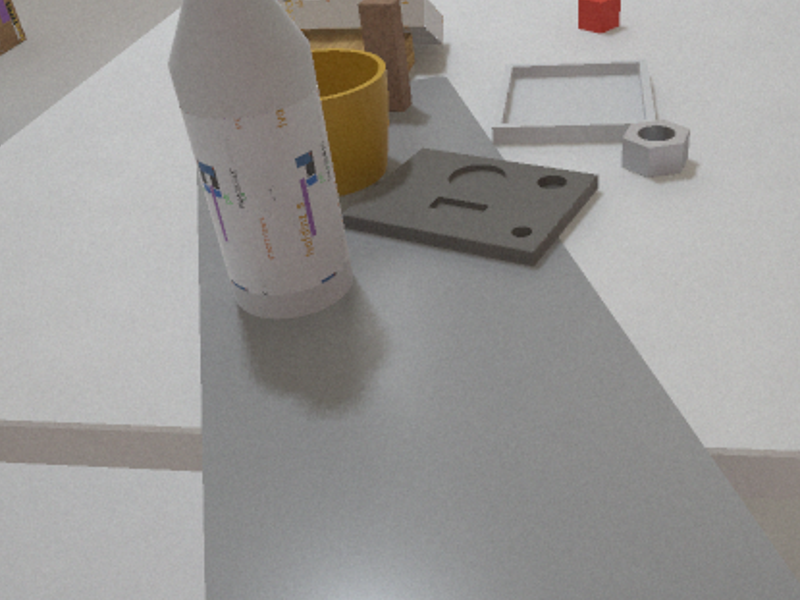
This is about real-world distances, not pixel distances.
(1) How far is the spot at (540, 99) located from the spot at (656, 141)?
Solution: About 14cm
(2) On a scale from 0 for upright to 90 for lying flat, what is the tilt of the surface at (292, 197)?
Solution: About 0°
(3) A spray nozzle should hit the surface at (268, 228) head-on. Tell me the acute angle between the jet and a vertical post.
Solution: About 90°
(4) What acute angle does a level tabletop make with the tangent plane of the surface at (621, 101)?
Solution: About 0°
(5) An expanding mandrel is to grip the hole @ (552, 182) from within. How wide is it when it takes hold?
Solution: About 2cm
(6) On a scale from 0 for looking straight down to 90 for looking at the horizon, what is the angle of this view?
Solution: About 57°
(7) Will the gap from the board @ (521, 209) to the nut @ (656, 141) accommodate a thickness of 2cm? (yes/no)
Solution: Yes
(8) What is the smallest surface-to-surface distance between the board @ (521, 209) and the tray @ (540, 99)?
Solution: About 4cm
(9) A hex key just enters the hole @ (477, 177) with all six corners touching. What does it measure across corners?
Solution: About 4cm
